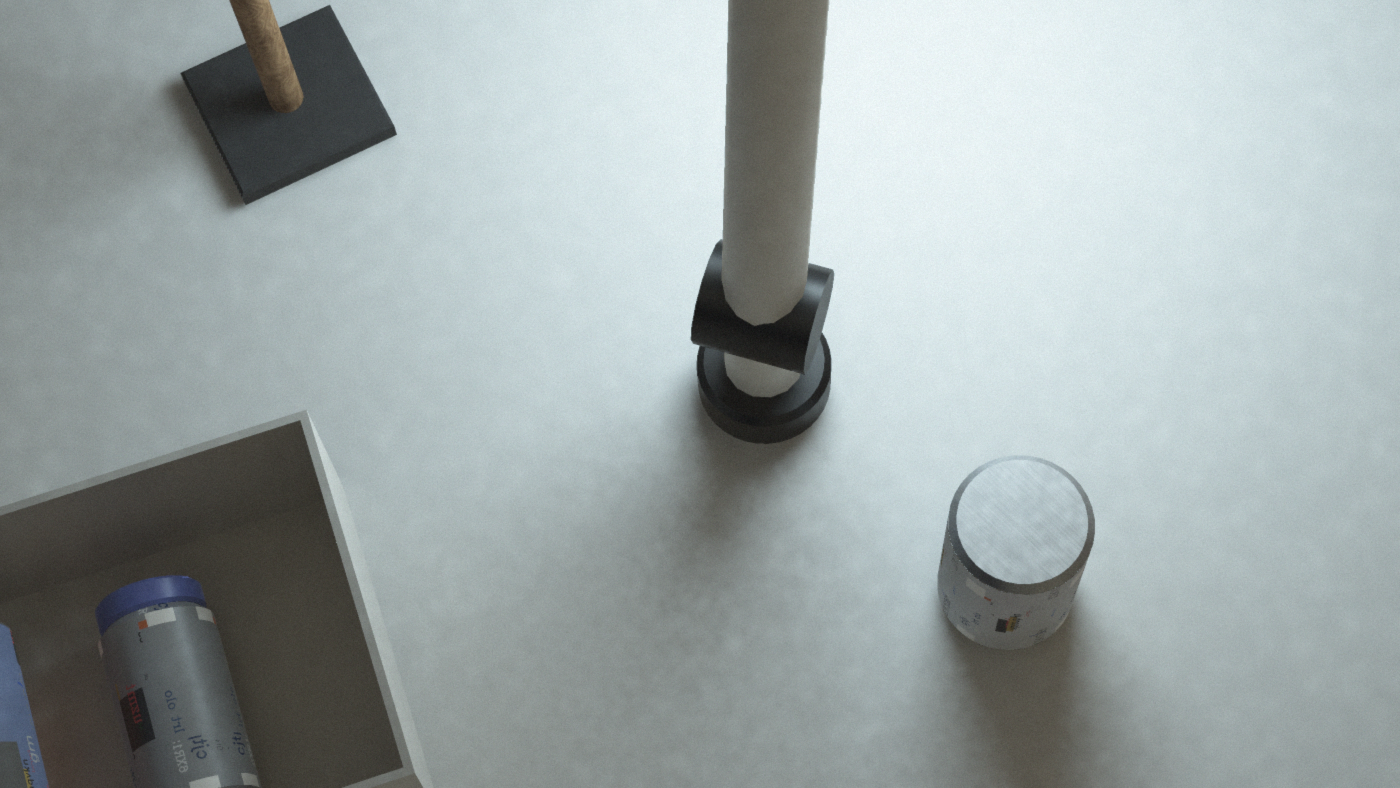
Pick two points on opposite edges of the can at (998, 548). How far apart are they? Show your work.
Actual size ≈ 7.1 cm
Edges: (944, 538), (1084, 566)
Apparent size = √((1084 − 944)² + (566 − 538)²) = 143 px
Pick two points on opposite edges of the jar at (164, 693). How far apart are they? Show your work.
Actual size ≈ 6.1 cm
Edges: (114, 707), (230, 676)
Apparent size = √((230 − 114)² + (707 − 676)²) = 120 px
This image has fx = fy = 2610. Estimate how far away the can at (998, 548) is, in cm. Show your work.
Distance from the camera = focal length × actual size ÷ apparent size = 2610 × 7.1 ÷ 143 = 129.6 cm
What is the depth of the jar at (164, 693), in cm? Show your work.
Distance from the camera = focal length × actual size ÷ apparent size = 2610 × 6.1 ÷ 120 = 132.7 cm
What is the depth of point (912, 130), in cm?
151.7
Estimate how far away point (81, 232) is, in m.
1.509
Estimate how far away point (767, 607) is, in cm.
141.4
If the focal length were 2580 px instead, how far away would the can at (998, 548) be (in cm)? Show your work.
Distance from the camera = focal length × actual size ÷ apparent size = 2580 × 7.1 ÷ 143 = 128.1 cm
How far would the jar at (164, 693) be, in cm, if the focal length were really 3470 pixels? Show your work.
Distance from the camera = focal length × actual size ÷ apparent size = 3470 × 6.1 ÷ 120 = 176.4 cm
